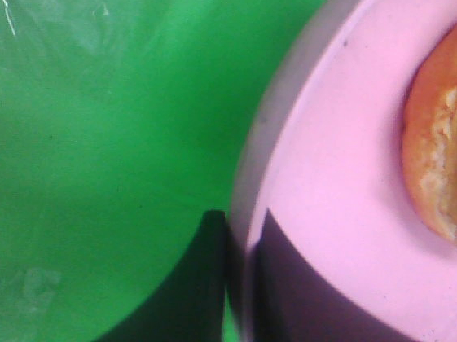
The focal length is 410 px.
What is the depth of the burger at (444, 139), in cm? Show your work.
Physical span ≈ 7.3 cm
Edge pixels: (444, 36), (444, 238)
Span in the image = 238 − 36 = 202 px
Distance from the camera = focal length × physical span ÷ span in the image = 410 × 7.3 ÷ 202 = 14.8 cm
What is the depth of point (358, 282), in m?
0.149
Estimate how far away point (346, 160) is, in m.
0.138
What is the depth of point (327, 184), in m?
0.135
